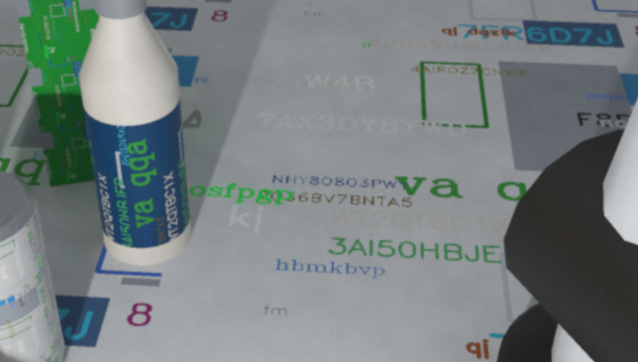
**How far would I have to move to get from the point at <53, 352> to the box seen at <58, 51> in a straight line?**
Roughly 20.4 cm

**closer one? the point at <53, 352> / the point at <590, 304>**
The point at <590, 304>

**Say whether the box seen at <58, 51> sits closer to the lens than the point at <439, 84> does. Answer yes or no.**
Yes

